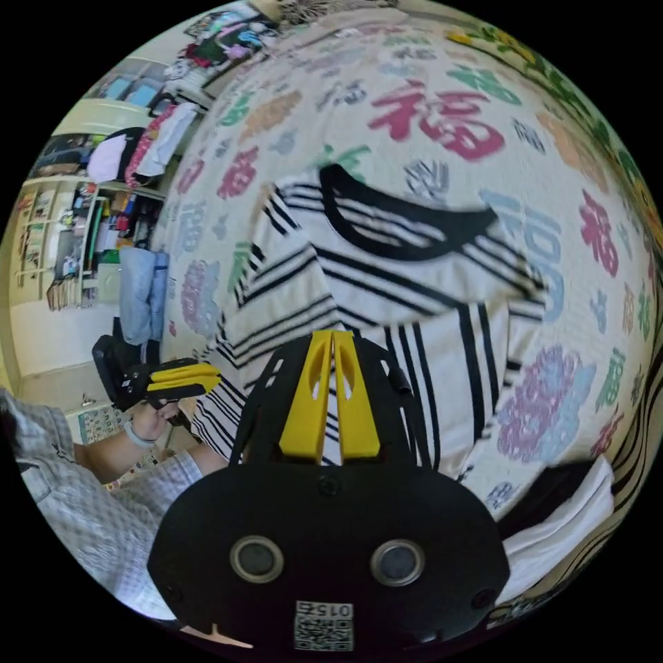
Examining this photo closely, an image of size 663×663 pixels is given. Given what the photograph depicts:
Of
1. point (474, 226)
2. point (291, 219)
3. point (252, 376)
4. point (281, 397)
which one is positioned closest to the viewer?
point (281, 397)

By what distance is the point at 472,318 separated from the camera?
0.17m

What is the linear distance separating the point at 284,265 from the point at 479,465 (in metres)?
0.38

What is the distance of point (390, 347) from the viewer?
20.9 centimetres

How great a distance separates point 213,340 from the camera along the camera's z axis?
0.34m

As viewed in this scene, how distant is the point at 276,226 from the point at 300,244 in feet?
0.18

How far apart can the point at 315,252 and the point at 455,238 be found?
16.5 centimetres

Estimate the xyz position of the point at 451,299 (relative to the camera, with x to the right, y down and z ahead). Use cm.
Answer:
(12.3, -3.8, 17.7)

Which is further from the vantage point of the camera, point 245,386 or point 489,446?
point 245,386

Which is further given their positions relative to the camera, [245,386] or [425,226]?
[245,386]

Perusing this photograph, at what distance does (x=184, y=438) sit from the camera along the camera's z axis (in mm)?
1195

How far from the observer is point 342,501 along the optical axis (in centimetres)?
4.0

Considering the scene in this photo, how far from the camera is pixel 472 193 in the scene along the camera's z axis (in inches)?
5.81

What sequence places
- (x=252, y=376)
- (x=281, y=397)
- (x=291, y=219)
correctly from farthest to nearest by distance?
(x=252, y=376) → (x=291, y=219) → (x=281, y=397)

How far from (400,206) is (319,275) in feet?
0.42

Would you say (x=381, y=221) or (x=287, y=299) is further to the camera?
(x=287, y=299)

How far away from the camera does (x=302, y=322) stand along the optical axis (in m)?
0.25

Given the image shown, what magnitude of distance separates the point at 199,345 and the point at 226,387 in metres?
0.12

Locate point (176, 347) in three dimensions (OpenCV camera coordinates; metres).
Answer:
(-0.432, 0.033, 0.431)

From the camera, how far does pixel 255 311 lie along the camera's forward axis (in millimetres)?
284

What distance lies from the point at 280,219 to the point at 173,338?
454 millimetres

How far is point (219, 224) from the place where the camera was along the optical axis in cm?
30.7

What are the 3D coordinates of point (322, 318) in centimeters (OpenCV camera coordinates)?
(-1.3, -2.2, 23.7)
